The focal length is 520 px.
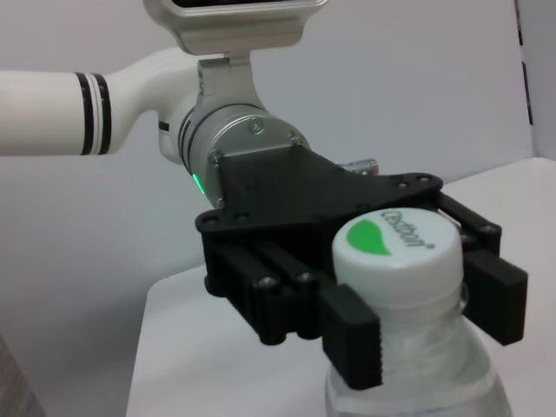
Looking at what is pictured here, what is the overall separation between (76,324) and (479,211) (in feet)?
1.91

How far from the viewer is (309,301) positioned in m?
0.16

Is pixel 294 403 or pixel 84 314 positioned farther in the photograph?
pixel 84 314

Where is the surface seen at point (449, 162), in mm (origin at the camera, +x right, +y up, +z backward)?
(244, 71, -777)

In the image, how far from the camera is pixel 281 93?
2.355ft

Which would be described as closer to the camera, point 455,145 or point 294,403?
point 294,403

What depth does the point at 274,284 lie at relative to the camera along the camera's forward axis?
0.537 ft

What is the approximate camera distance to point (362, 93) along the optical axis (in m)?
0.73

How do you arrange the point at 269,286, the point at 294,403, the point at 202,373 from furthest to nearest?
the point at 202,373 > the point at 294,403 > the point at 269,286

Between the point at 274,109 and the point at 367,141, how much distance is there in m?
0.14

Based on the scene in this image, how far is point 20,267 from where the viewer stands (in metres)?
0.73

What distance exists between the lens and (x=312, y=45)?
70.1 centimetres

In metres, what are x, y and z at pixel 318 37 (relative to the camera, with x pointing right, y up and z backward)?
(0.046, 0.228, -0.699)

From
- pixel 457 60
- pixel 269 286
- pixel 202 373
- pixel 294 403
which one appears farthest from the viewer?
pixel 457 60

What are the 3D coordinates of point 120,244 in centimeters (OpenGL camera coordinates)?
(-23.0, -4.9, -74.4)

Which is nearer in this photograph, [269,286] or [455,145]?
[269,286]

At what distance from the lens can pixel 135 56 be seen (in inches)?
26.65

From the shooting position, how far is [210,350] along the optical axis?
542 millimetres

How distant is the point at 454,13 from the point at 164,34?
38.2cm

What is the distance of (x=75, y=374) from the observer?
797 mm

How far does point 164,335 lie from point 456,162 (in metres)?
0.48

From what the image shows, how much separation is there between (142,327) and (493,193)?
0.48m

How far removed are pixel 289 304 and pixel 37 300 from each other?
2.268 ft
